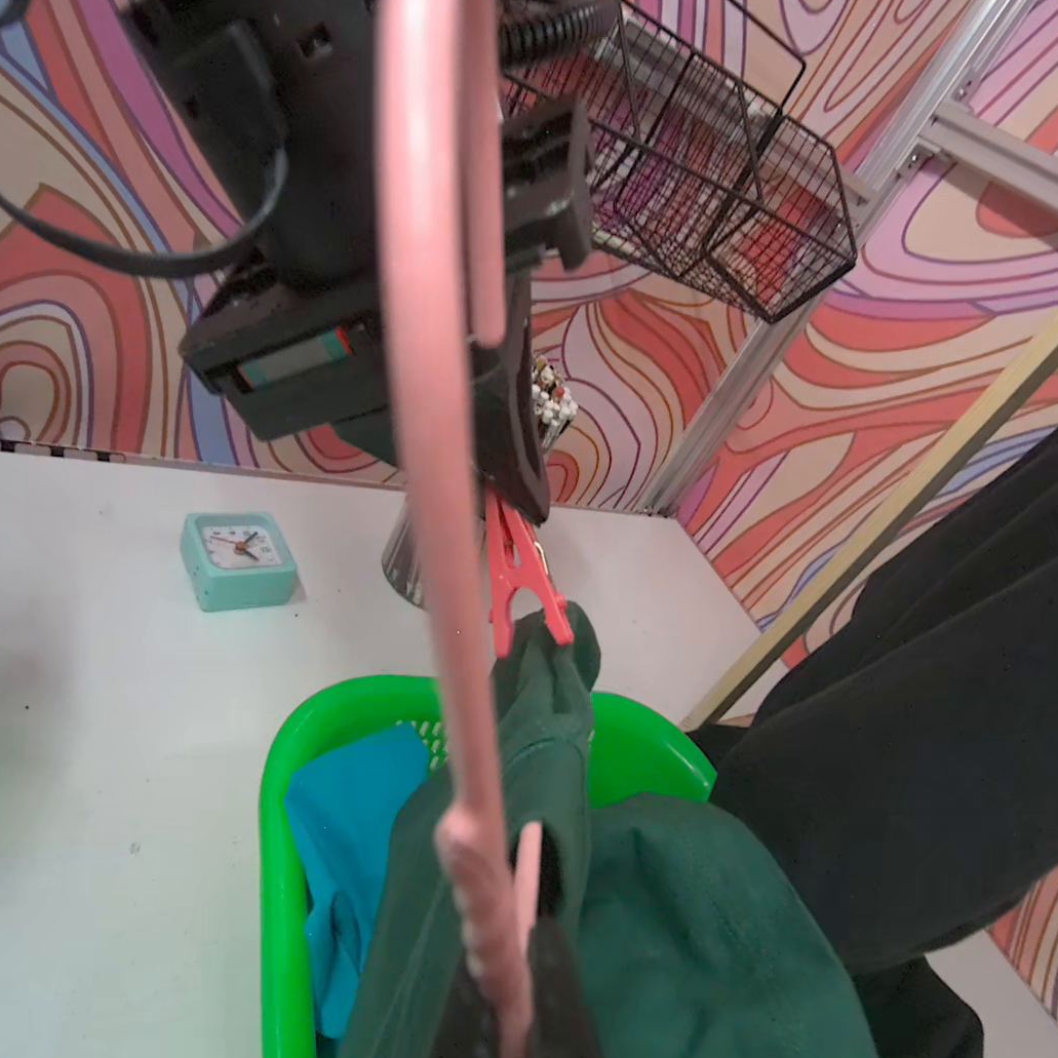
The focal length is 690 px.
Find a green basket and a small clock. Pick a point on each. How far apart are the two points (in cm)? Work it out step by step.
Green basket: pixel (647, 756), depth: about 43.2 cm
Small clock: pixel (242, 573), depth: about 45.7 cm
Difference across the image: about 28.4 cm
Depth difference = 45.7 - 43.2 = 2.5 cm
Total distance = sqrt(difference across the image^2 + depth difference^2) = sqrt(28.4^2 + 2.5^2) = 28.5 cm
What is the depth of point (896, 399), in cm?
70.8
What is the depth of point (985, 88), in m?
0.643
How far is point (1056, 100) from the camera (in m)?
0.603
